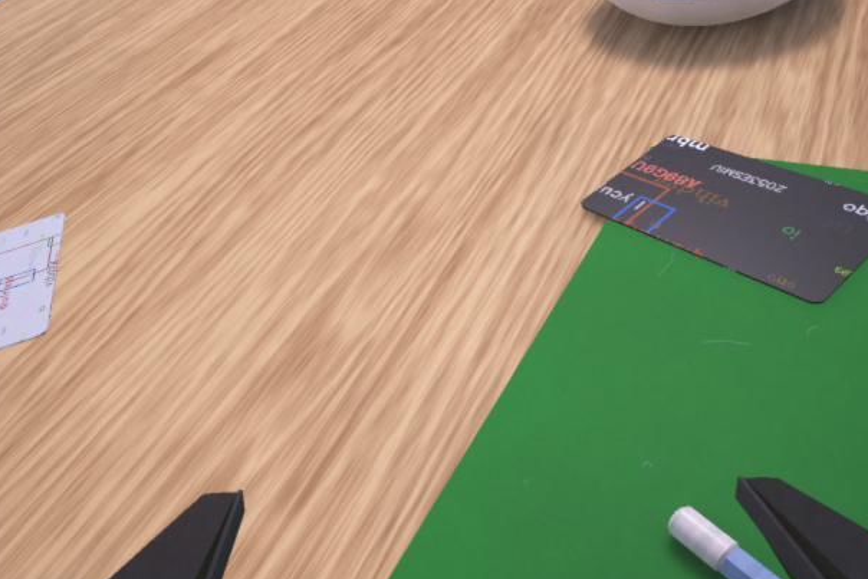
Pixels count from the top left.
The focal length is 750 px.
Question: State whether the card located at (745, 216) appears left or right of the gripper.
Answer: Right.

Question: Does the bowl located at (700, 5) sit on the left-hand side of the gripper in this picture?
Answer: Nope.

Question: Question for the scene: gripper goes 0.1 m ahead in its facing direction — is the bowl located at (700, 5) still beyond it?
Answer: Yep.

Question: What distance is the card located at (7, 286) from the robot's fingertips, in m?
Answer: 0.252 m.

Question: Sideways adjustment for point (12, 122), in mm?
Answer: Left by 236 mm.

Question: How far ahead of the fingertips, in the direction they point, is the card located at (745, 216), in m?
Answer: 0.128 m.

